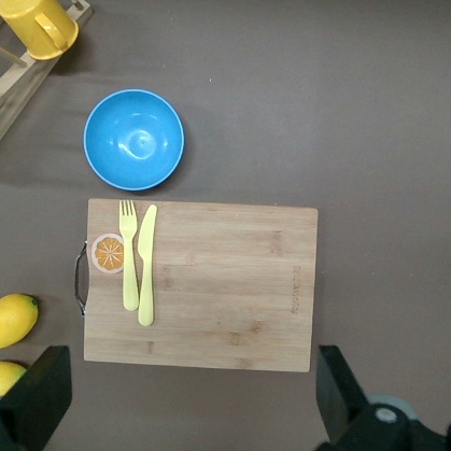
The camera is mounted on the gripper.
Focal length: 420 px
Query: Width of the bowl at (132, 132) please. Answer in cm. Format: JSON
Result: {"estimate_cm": 13.3}
